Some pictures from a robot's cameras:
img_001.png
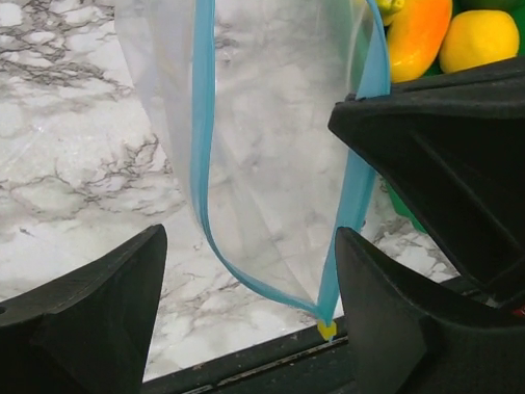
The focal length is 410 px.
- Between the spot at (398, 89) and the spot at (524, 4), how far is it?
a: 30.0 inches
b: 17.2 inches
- b
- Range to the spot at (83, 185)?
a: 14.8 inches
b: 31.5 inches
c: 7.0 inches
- a
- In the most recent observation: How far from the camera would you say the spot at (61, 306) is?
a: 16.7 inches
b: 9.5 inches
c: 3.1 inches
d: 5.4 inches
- c
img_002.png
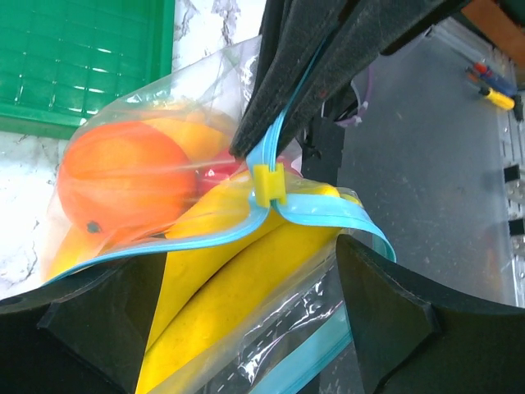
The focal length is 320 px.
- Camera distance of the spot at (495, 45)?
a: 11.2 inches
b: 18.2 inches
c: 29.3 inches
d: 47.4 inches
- c
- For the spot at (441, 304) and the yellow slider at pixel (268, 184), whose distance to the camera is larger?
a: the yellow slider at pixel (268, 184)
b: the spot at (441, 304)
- a
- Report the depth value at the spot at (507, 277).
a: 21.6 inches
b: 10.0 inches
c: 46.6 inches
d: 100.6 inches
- a
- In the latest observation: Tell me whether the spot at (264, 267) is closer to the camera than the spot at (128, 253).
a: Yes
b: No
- b
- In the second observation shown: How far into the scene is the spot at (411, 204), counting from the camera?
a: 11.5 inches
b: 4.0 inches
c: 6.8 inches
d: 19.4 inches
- d
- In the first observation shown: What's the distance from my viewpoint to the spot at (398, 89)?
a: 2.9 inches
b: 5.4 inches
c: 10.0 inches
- b
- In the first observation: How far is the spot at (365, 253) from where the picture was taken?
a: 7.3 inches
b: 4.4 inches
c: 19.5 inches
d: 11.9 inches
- b
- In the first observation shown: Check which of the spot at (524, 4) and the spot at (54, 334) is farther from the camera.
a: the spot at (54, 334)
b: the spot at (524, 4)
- b
